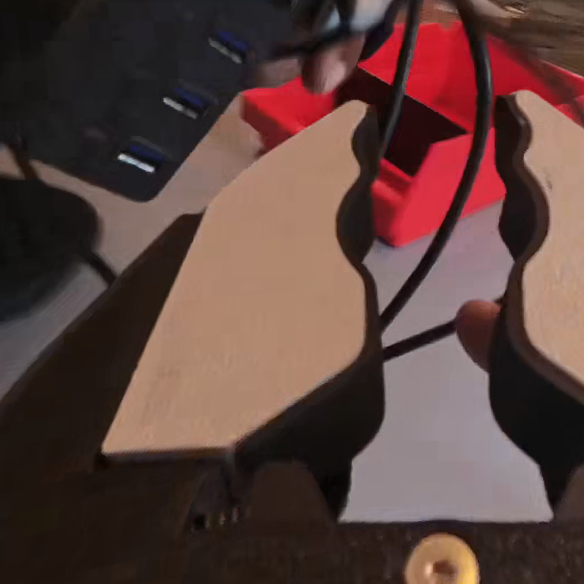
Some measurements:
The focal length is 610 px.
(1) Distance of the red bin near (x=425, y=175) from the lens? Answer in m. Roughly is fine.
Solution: 0.42
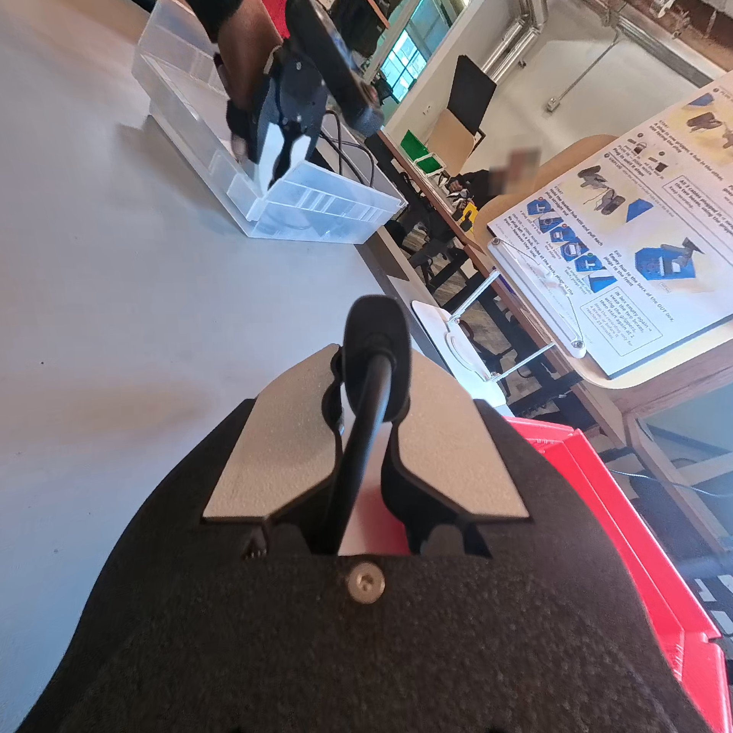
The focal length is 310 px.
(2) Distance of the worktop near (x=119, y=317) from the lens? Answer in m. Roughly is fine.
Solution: 0.19
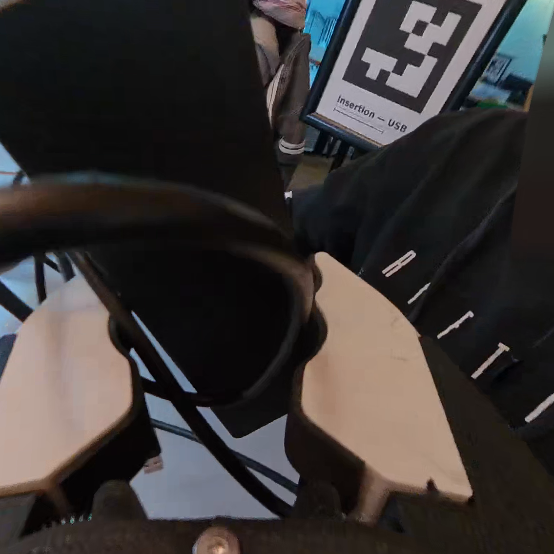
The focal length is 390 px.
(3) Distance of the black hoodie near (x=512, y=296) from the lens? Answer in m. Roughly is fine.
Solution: 0.31
